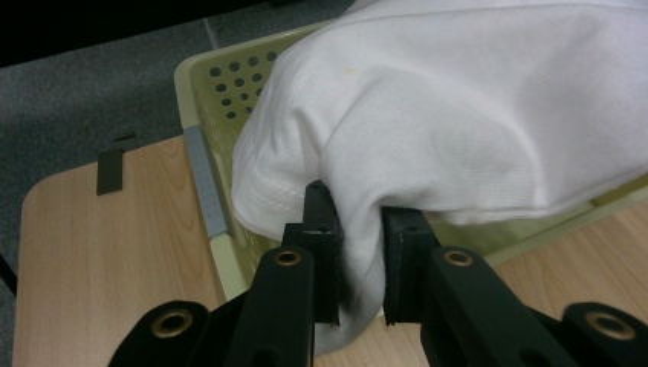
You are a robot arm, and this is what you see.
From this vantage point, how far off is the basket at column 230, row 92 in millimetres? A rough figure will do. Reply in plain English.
That's 273 mm.
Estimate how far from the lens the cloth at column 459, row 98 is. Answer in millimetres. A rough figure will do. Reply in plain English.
Around 92 mm.
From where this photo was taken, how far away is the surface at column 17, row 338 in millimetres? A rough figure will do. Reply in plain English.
I'd say 227 mm.
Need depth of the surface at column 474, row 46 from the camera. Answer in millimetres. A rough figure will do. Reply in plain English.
It's roughly 94 mm from the lens.
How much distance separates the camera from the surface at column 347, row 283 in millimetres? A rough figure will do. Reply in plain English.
Depth: 84 mm.
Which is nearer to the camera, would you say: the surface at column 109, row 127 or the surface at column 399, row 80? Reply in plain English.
Looks like the surface at column 399, row 80.
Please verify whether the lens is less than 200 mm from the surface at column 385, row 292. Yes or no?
Yes.
